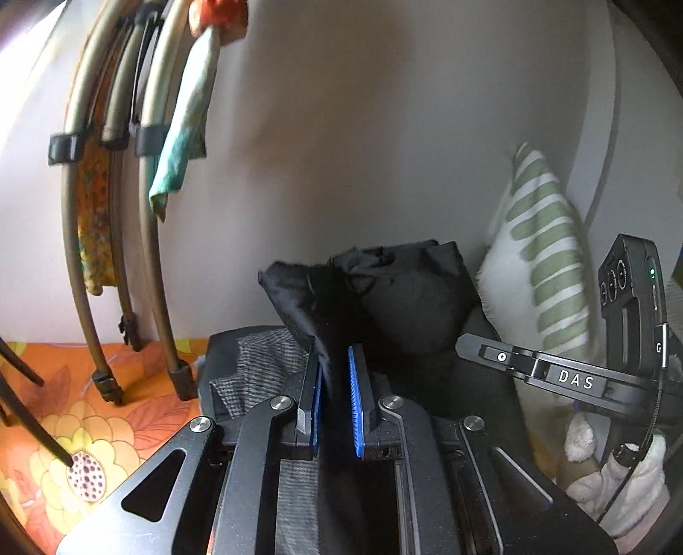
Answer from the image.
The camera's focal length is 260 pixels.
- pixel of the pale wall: (363, 128)
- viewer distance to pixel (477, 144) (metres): 0.299
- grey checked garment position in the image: (261, 366)
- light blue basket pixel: no light blue basket in view
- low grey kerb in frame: no
